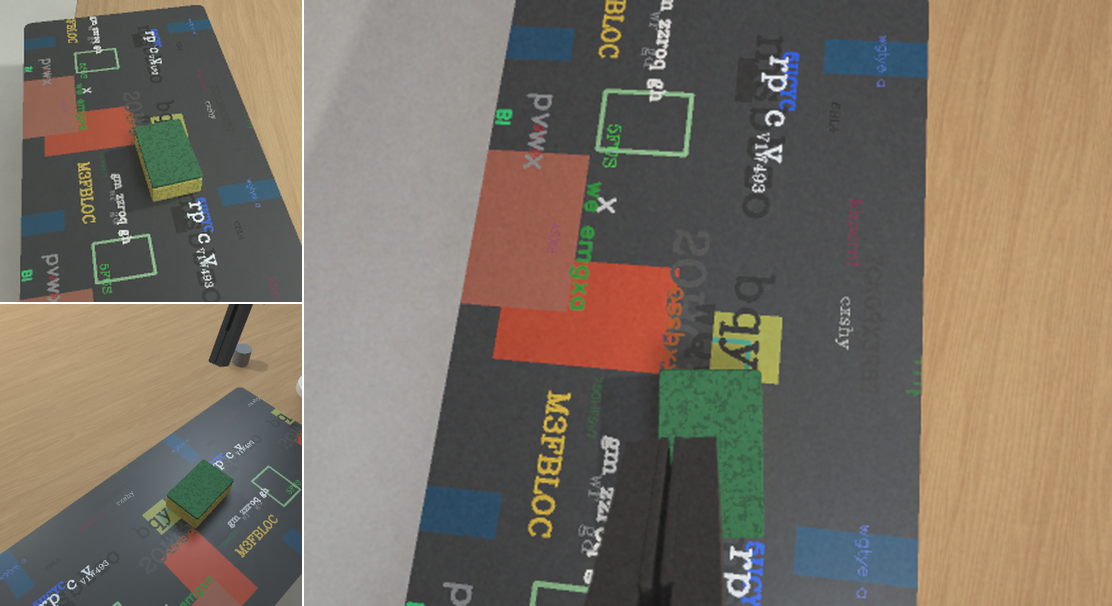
Input: How far is the point at (1077, 54) from me, looking through this camera?
A: 828 mm
B: 436 mm
Output: B
Input: What distance is the point at (371, 88) from the camera at?
A: 555 mm
B: 1202 mm
C: 2607 mm
D: 5652 mm
Output: B
Input: how far away is the sponge located at (735, 430) from the camera in this shot
A: 685 mm
B: 359 mm
Output: B
Input: The point at (469, 30) is it farther from camera than the point at (527, 77)?
A: No
B: Yes
Output: B
Input: distance from camera to the point at (731, 310)?
A: 271 mm
B: 412 mm
Output: B
